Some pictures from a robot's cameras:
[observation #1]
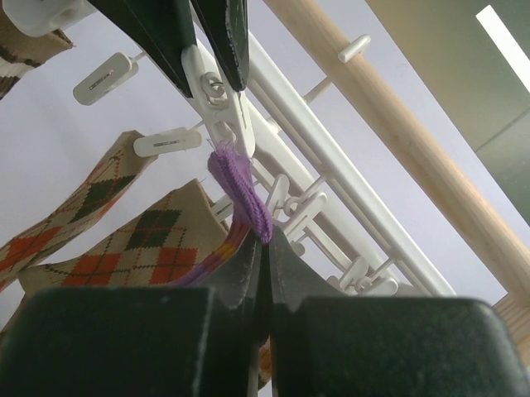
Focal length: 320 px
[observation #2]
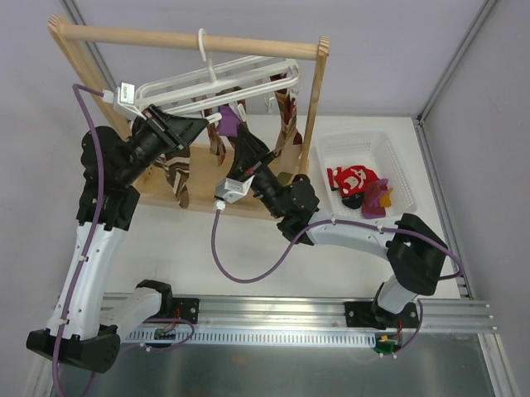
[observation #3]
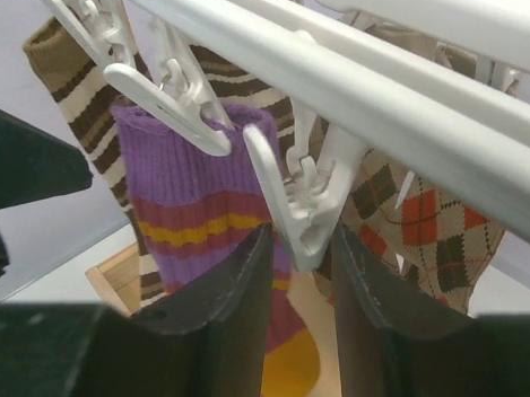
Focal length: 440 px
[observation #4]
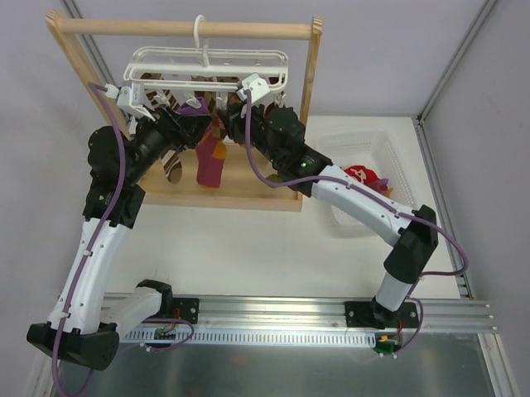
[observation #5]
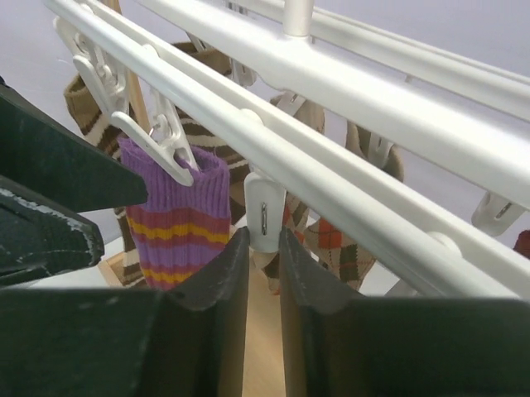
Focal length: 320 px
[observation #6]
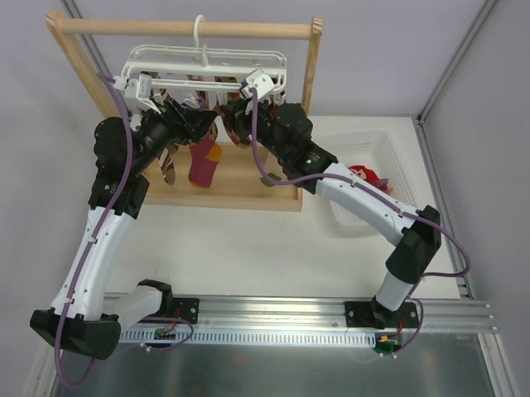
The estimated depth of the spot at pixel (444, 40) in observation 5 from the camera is 401 millimeters.
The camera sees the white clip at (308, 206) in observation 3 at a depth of 126 millimeters.
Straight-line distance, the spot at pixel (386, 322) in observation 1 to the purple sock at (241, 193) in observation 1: 101 millimeters.
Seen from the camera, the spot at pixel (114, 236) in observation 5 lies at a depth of 650 millimeters.
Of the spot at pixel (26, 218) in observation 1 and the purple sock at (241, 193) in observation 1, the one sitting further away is the spot at pixel (26, 218) in observation 1.
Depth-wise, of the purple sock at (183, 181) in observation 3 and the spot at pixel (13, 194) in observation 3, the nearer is the spot at pixel (13, 194) in observation 3.
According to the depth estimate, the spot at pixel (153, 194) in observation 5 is 177 millimeters from the camera.
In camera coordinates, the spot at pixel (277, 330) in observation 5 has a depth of 524 millimeters.
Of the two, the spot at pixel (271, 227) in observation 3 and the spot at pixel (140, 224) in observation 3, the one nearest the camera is the spot at pixel (271, 227) in observation 3.
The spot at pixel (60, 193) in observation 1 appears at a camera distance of 594 millimeters.
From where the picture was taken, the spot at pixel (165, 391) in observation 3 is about 53 millimeters away.
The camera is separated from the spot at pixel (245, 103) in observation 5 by 107 millimeters.
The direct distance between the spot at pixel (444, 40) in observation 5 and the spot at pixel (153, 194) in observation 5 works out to 407 millimeters.
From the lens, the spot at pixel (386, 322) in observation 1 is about 33 millimeters away.
